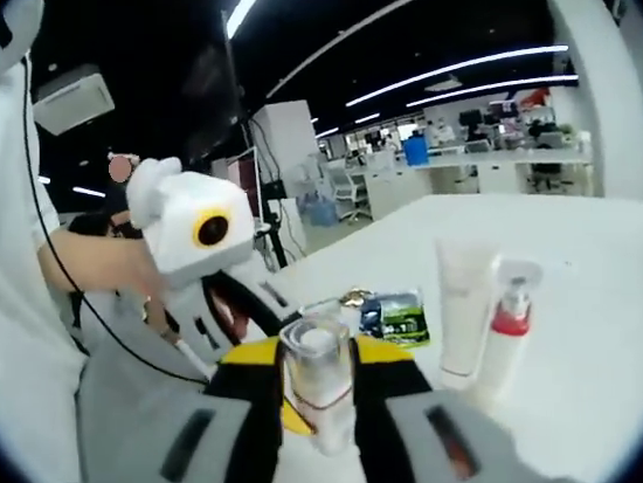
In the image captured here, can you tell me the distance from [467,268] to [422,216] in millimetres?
732

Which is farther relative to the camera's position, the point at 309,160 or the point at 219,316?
the point at 309,160

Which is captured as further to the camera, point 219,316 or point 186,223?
point 219,316

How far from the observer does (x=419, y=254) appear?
0.587 metres

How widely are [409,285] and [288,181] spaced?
4.380 metres

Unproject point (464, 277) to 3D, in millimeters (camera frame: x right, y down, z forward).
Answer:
(121, 32, 181)

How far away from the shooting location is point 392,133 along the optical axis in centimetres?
500.3

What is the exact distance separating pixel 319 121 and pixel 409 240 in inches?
212.97

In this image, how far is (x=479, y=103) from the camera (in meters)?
3.877

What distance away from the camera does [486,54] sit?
2587 millimetres

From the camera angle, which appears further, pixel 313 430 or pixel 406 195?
pixel 406 195

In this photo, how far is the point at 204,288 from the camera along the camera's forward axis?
6.16 inches

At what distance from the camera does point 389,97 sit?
4.863 meters

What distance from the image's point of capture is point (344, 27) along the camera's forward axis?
2.172 metres

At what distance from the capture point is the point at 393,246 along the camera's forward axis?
68.3cm

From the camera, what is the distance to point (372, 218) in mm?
3563

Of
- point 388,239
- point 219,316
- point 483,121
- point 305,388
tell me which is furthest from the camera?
point 483,121

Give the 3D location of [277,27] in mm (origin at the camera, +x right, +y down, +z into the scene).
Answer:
(-509, -2481, 2008)

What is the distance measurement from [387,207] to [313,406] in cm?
304.2

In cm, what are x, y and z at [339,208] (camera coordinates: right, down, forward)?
(28.5, -51.5, 384.0)

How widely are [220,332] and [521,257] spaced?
0.564 meters

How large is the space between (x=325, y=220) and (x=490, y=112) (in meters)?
3.880

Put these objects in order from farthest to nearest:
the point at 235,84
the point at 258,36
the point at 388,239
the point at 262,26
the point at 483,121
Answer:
1. the point at 483,121
2. the point at 258,36
3. the point at 262,26
4. the point at 388,239
5. the point at 235,84
